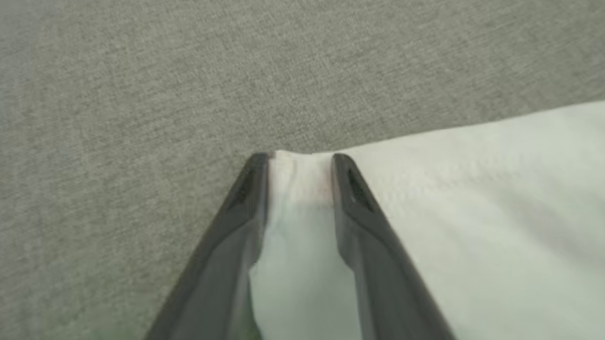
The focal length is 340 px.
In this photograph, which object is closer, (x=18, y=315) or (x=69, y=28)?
(x=18, y=315)

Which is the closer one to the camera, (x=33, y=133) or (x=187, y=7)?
(x=33, y=133)

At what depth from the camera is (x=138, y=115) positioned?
10.3 cm

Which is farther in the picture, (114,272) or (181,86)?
(181,86)

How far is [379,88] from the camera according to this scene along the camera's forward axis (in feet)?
0.350

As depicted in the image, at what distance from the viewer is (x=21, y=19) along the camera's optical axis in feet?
0.400

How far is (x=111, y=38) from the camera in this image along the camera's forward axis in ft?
0.381

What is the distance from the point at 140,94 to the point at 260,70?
4.0 centimetres

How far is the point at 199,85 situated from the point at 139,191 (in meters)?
0.038

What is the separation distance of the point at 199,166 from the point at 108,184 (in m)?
0.026

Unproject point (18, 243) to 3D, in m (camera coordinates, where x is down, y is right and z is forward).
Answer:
(0.020, -0.077, 0.088)

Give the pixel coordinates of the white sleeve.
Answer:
[505, 219]

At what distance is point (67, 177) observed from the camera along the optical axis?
0.095 metres

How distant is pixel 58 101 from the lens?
105 millimetres

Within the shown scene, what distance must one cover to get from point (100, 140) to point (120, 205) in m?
0.023

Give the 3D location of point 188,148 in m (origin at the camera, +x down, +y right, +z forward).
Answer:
(-0.006, -0.034, 0.099)

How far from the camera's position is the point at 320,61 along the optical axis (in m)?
0.111

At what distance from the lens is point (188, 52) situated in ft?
0.372
